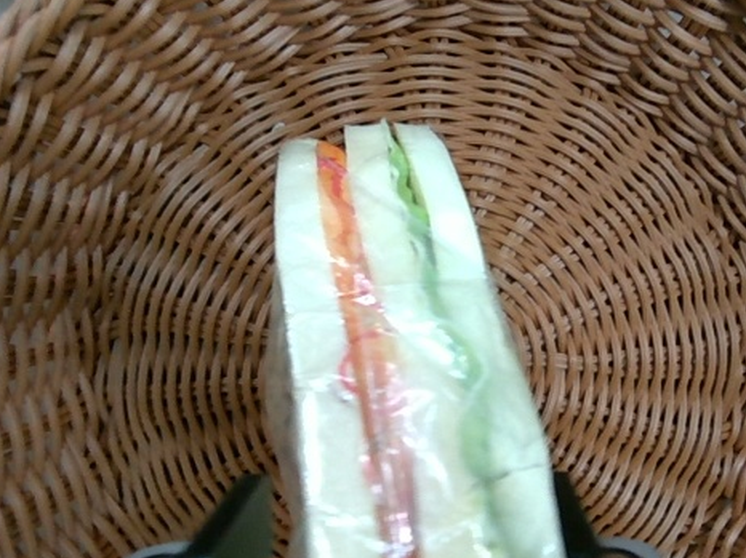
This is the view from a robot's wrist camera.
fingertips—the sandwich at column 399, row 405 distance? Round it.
It's 4 cm.
